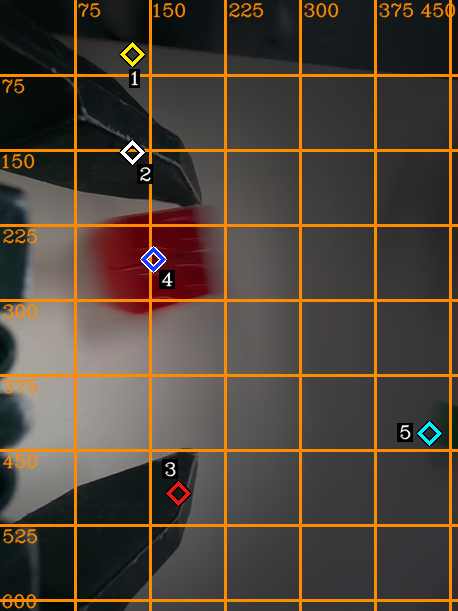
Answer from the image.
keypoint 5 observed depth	11.4 inches.
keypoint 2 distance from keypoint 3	2.8 inches.
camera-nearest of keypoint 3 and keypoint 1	Keypoint 3.
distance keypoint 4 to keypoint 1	3.4 inches.
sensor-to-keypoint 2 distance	2.6 inches.
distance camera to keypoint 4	4.8 inches.
